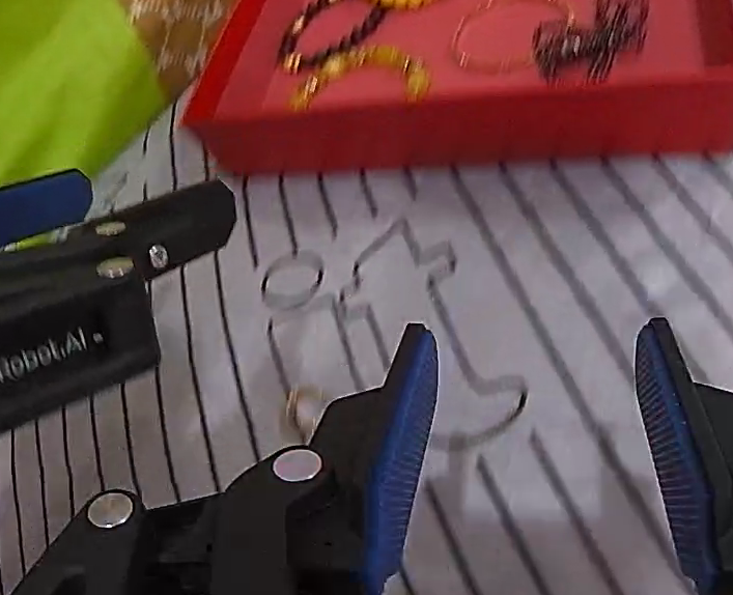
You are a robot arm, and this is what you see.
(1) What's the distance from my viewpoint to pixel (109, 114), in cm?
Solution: About 35.1 centimetres.
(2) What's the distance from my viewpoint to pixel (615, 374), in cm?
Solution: About 19.7 centimetres.
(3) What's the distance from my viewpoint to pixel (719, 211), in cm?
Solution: About 21.2 centimetres.
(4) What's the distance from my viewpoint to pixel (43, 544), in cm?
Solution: About 23.9 centimetres.
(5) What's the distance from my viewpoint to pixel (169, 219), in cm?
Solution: About 15.1 centimetres.
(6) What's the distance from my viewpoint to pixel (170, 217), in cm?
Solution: About 15.1 centimetres.
